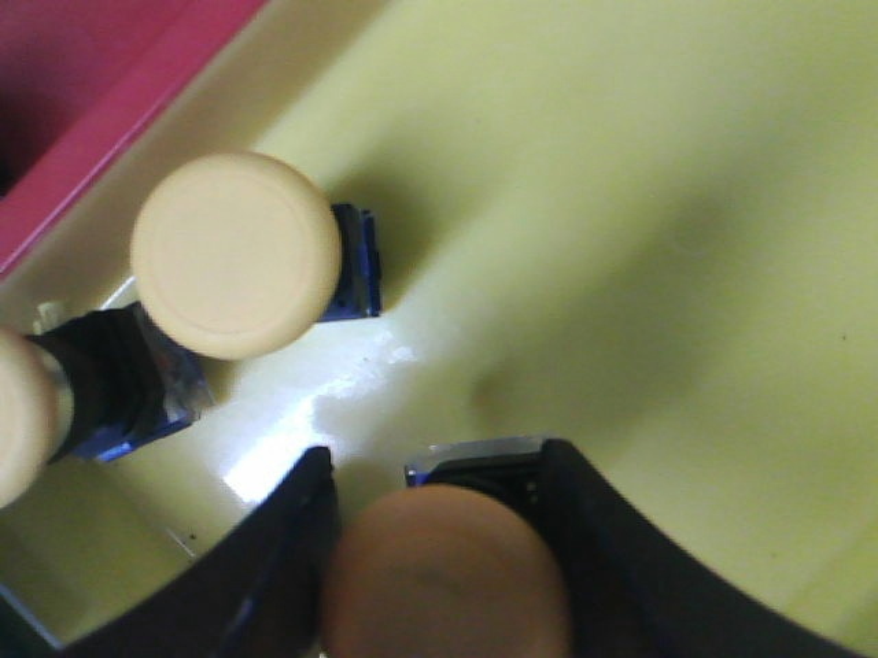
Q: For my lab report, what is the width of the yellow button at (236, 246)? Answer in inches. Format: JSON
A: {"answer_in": 1.5}
